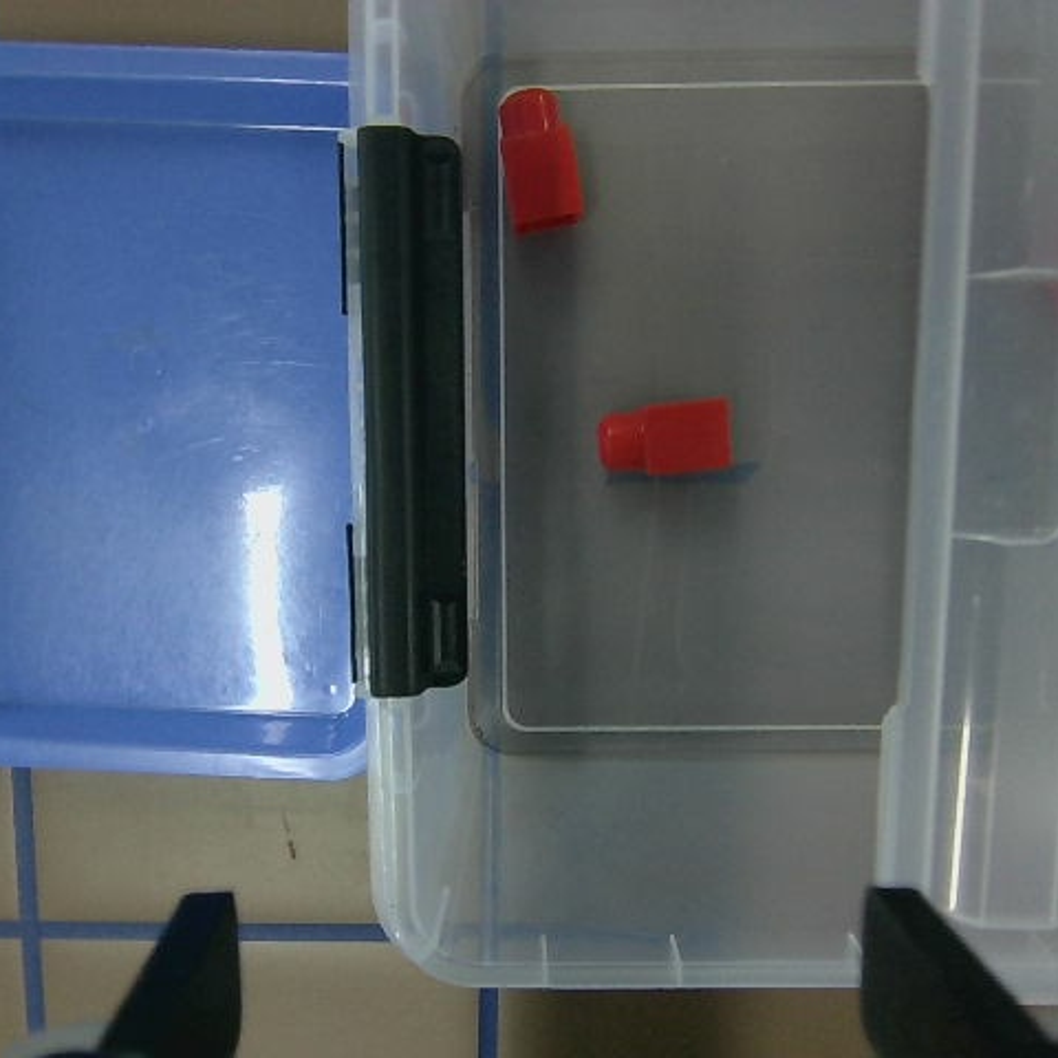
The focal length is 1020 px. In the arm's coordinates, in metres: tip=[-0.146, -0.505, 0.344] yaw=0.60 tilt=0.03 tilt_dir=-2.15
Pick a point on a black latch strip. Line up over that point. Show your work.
Black latch strip: at (411, 175)
Where the gripper would land: (520, 570)
Gap right in the image ~ -0.036 m
Gap up in the image ~ 0.149 m
Image right, in the arm's axes = (cos(yaw), sin(yaw)) = (cos(0.60), sin(0.60)) = (0.825, 0.565)
Image up, in the arm's axes = (-sin(yaw), cos(yaw)) = (-0.565, 0.825)
Move = gap right * image right + gap up * image up = -0.036 * (0.825, 0.565) + 0.149 * (-0.565, 0.825) = (-0.114, 0.103) m
New position = tip + move = (-0.146, -0.505) + (-0.114, 0.103) = (-0.260, -0.402) m
Length of the move = sqrt((-0.114)**2 + 0.103**2) = 0.154 m
Already lined up (within 0.02 m)? 0.154 >= 0.02, so no
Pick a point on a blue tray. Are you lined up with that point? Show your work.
Blue tray: at (98, 373)
Where the gripper would land: (520, 570)
Gap right in the image ~ -0.204 m
Gap up in the image ~ 0.097 m
Image right, in the arm's axes = (cos(yaw), sin(yaw)) = (cos(0.60), sin(0.60)) = (0.825, 0.565)
Image up, in the arm's axes = (-sin(yaw), cos(yaw)) = (-0.565, 0.825)
Move = gap right * image right + gap up * image up = -0.204 * (0.825, 0.565) + 0.097 * (-0.565, 0.825) = (-0.223, -0.035) m
New position = tip + move = (-0.146, -0.505) + (-0.223, -0.035) = (-0.369, -0.540) m
Length of the move = sqrt((-0.223)**2 + (-0.035)**2) = 0.226 m
Lined up (within 0.02 m)? 0.226 >= 0.02, so no
